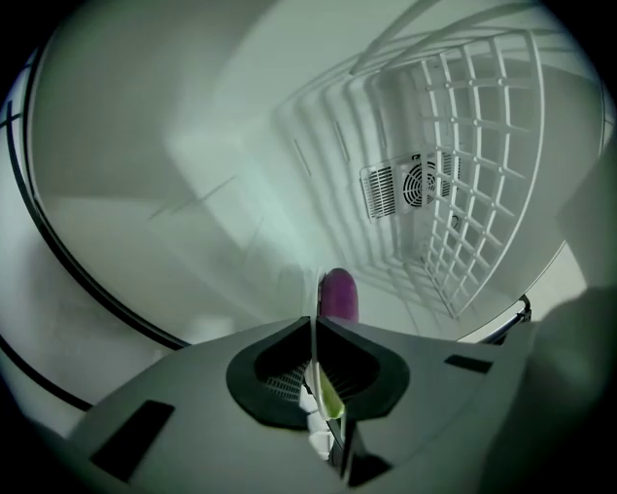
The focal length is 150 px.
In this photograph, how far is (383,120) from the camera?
0.13 m

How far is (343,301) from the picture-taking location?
142mm

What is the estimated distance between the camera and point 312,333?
102 mm

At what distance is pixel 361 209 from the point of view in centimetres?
21.8

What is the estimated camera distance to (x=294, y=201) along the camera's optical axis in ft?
0.67

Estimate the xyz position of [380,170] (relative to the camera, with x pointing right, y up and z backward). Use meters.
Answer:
(0.099, 0.105, -0.177)

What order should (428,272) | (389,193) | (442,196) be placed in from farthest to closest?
(428,272), (389,193), (442,196)

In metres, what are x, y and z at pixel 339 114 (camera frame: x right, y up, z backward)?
(0.036, 0.153, -0.132)

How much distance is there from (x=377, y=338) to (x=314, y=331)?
51mm

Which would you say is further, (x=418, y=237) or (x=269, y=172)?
(x=418, y=237)

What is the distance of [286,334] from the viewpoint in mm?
82

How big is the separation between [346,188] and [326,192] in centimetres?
2.8

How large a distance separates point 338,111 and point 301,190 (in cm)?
10.9

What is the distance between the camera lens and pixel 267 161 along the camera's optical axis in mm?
163

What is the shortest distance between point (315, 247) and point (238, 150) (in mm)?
189

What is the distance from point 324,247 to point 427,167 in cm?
20.2

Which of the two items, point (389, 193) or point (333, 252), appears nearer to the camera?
point (389, 193)

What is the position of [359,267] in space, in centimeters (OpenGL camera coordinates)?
(10.9, -4.5, -30.6)

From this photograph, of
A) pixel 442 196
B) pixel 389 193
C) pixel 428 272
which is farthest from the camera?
pixel 428 272

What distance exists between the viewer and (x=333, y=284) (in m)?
0.15

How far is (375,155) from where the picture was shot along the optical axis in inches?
6.43

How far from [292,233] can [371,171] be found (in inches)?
5.84

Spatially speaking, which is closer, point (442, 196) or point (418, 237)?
point (442, 196)
